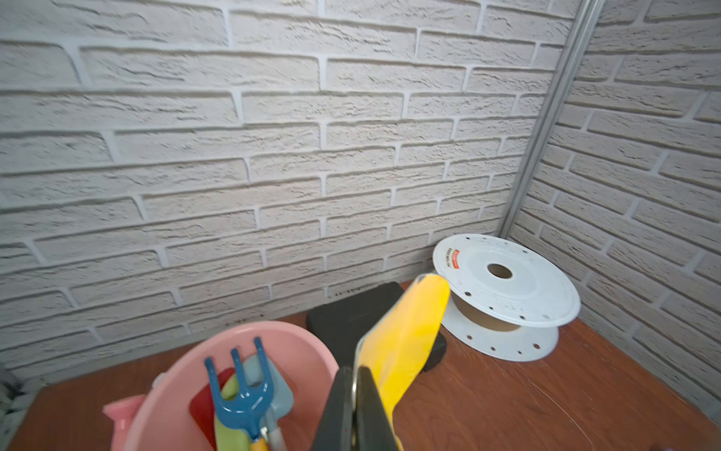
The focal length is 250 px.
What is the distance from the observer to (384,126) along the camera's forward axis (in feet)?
1.650

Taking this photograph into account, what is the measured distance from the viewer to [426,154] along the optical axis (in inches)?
22.69

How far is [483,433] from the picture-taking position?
1.374ft

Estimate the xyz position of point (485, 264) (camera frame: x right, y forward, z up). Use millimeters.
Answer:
(317, 613, -73)

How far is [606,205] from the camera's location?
57.7cm

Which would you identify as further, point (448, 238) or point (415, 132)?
point (448, 238)

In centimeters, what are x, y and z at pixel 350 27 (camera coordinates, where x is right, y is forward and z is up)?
(-0.7, 39.7, 30.0)

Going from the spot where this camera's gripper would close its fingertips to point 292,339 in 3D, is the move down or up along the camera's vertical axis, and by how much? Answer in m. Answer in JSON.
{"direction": "down", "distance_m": 0.089}

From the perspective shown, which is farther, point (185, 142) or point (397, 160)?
point (397, 160)

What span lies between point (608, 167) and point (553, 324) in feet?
1.197

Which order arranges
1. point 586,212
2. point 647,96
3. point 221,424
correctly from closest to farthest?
point 221,424 → point 647,96 → point 586,212

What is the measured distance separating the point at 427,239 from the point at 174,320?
0.631 m

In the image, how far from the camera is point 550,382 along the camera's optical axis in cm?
49.3

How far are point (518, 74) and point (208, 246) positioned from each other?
0.745 metres

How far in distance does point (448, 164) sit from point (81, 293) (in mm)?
769

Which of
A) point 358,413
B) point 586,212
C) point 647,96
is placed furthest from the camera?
point 586,212

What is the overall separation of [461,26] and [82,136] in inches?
24.46

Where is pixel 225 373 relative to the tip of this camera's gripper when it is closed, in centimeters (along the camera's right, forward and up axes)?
(-18.1, 25.6, -13.4)

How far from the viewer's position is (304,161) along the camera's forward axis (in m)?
0.474

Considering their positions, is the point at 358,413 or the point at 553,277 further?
the point at 553,277

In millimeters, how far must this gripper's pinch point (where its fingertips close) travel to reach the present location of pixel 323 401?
285

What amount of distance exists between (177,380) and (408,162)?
52.7 cm

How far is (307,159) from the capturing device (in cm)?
47.5

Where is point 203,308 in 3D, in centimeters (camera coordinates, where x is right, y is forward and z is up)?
(-32.7, 54.4, -15.4)

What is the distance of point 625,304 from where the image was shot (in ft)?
1.876

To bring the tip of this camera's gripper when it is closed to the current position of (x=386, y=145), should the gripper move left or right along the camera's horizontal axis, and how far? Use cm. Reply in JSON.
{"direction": "right", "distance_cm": 6.5}

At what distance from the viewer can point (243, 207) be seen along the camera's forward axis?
0.472m
